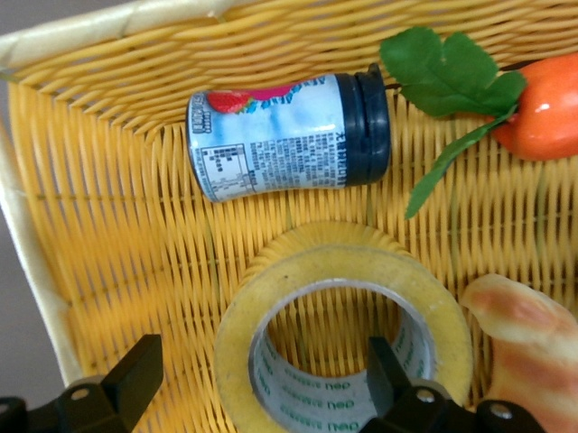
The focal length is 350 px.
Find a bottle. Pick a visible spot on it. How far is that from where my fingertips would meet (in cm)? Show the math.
Where the fingertips would meet: at (268, 345), depth ≈ 16.4 cm
Bottle: at (289, 136), depth ≈ 13.3 cm
Ahead = object depth − fingertip depth = 13.3 − 16.4 = -3.1 cm
Right of the fingertips ≈ 1.0 cm
Down from the fingertips ≈ -9.1 cm
Straight-line distance = √(ahead² + right² + down²) = √((-3.1)² + 1.0² + (-9.1)²) = 9.7 cm
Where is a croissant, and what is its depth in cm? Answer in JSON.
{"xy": [523, 338], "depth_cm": 16.4}
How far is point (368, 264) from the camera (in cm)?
14.1
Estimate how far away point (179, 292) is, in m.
0.20
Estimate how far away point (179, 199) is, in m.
0.19
